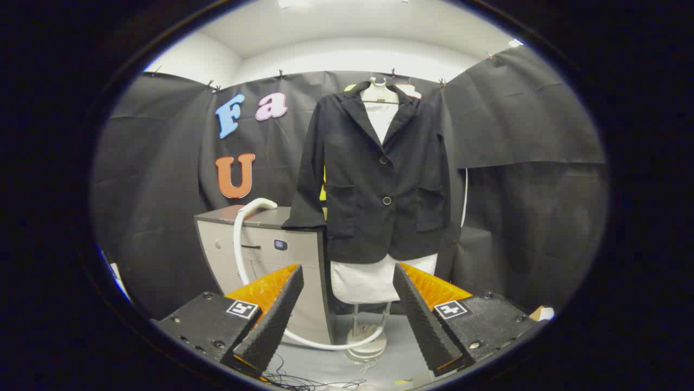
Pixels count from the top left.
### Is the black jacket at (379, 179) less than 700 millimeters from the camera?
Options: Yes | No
Yes

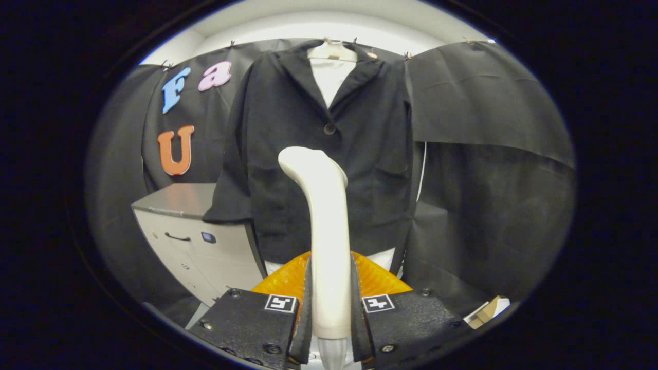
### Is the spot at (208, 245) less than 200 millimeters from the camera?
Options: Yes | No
No

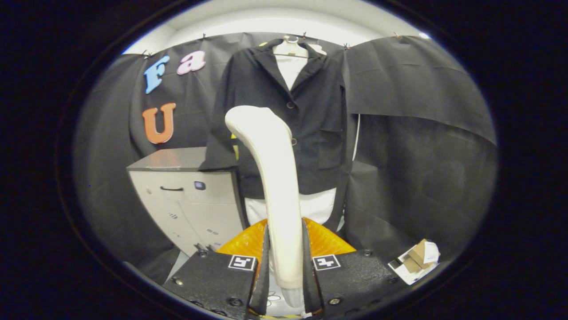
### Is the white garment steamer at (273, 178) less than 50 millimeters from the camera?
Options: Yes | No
No

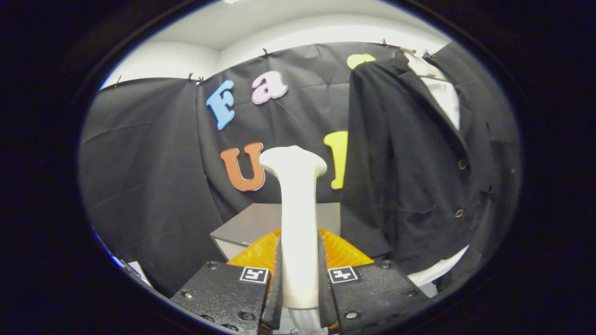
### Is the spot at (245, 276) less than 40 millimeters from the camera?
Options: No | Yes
No

